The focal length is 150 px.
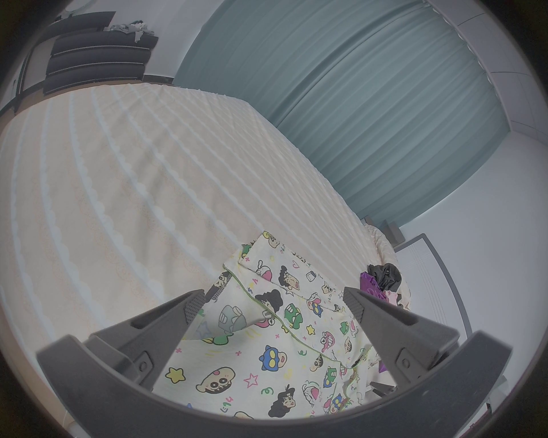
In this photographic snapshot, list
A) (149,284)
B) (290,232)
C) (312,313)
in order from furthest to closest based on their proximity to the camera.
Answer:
(290,232)
(312,313)
(149,284)

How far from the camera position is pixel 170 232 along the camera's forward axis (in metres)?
0.20

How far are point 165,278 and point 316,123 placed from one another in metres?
1.48

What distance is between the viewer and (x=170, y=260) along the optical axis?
0.18 metres

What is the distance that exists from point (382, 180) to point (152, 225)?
1661 millimetres

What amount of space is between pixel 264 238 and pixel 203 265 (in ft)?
0.41

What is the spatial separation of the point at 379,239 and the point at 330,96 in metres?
1.29

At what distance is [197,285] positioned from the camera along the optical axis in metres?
0.19

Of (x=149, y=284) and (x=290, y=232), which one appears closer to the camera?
(x=149, y=284)

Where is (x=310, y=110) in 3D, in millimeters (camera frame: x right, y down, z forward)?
(336, -967, 1119)

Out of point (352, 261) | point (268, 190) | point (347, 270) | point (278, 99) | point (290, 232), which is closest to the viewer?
point (290, 232)

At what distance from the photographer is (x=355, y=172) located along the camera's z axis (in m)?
1.27

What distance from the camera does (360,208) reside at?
1.43 m

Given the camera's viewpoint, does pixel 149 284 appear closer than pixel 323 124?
Yes

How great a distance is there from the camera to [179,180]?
10.11 inches

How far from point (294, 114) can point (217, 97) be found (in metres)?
0.76

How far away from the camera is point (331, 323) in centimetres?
30.5

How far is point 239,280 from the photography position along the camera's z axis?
0.23 meters

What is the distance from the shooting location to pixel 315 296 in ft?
1.06

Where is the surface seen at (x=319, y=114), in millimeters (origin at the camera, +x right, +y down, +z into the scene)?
(408, -932, 1114)

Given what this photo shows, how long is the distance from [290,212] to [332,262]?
221mm

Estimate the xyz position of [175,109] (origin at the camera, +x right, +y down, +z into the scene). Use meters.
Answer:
(-0.326, -0.367, 0.369)

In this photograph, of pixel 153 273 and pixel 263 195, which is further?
pixel 263 195
